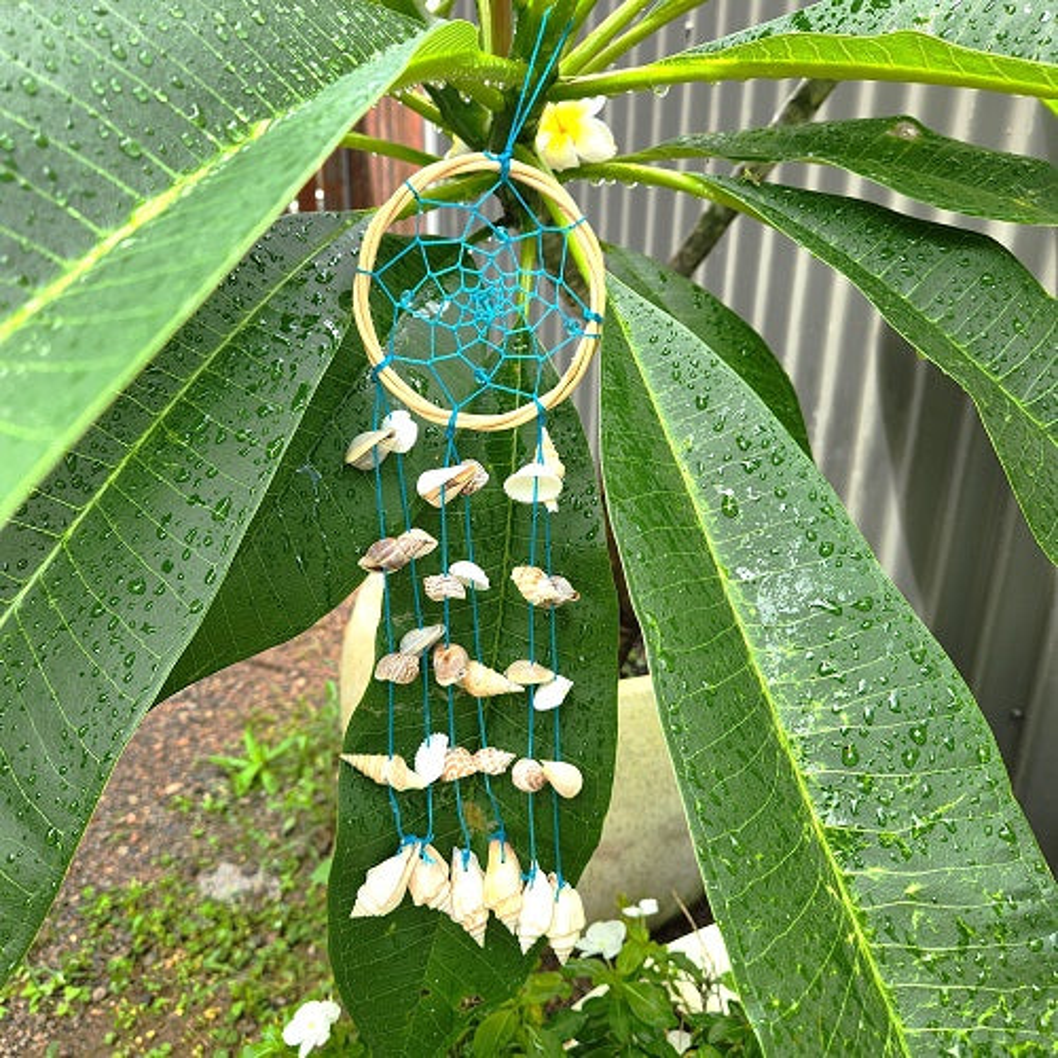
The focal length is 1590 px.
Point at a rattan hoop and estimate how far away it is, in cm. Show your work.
Position in the image: (587, 269)
Opposite edges: (477, 428), (483, 155)
Span in pixels = √((483 - 477)² + (428 - 155)²) = 273 px
Actual span ≈ 10.1 cm
Distance from the camera = focal length · actual span / span in pixels = 1590 · 10.1 / 273 = 58.8 cm
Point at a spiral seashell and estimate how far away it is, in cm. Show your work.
Position in the image: (468, 896)
Opposite edges: (460, 849), (483, 946)
Span in pixels = √((483 - 460)² + (946 - 849)²) = 100 px
Actual span ≈ 4.1 cm
Distance from the camera = focal length · actual span / span in pixels = 1590 · 4.1 / 100 = 65.2 cm
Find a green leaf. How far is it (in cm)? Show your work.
Position in the image: (426, 944)
Opposite edges: (400, 1052), (566, 405)
Span in pixels = √((566 - 400)² + (1052 - 405)²) = 668 px
Actual span ≈ 28.2 cm
Distance from the camera = focal length · actual span / span in pixels = 1590 · 28.2 / 668 = 67.1 cm
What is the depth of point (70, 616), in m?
0.546
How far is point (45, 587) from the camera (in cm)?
54.5
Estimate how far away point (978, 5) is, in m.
0.587
